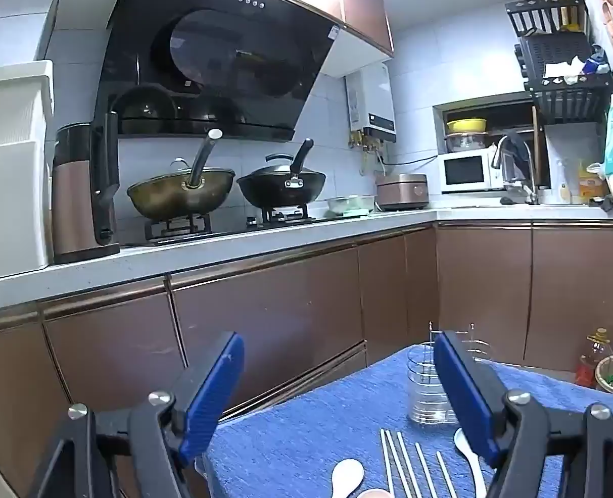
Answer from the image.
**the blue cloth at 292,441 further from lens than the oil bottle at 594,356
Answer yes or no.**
no

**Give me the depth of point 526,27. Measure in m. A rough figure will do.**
About 0.87 m.

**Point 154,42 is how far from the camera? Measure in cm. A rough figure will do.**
70 cm or so.

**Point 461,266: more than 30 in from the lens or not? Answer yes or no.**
yes

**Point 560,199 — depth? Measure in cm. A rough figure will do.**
Roughly 122 cm.

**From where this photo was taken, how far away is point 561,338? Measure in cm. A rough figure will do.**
About 92 cm from the camera.

